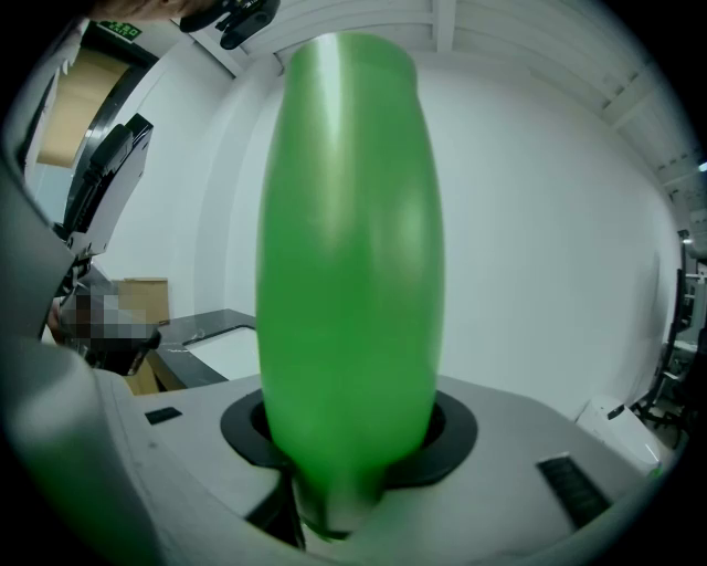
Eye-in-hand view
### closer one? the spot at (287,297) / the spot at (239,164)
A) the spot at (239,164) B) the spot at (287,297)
B)

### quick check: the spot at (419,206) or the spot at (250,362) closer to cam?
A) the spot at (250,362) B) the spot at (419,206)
B)

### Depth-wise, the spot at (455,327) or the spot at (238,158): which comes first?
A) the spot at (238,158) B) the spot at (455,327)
B)

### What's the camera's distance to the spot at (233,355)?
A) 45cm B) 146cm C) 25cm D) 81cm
A)

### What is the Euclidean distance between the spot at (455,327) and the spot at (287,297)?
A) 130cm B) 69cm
B)

